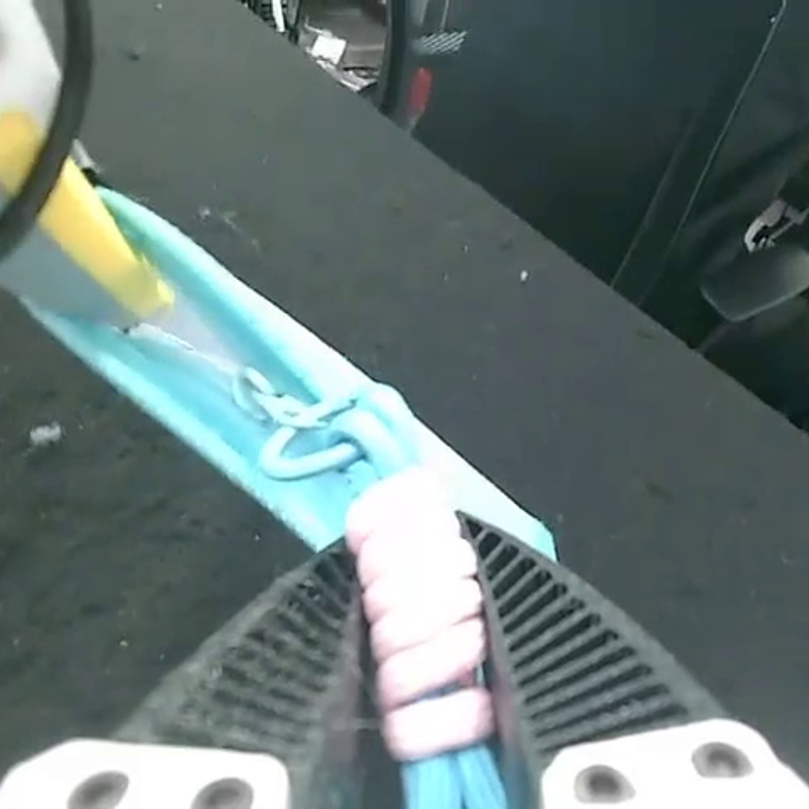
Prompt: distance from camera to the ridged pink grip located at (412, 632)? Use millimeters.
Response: About 109 mm.

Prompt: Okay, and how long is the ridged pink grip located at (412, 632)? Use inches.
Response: About 1.6 in.

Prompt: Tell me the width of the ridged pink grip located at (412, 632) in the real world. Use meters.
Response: About 0.017 m.

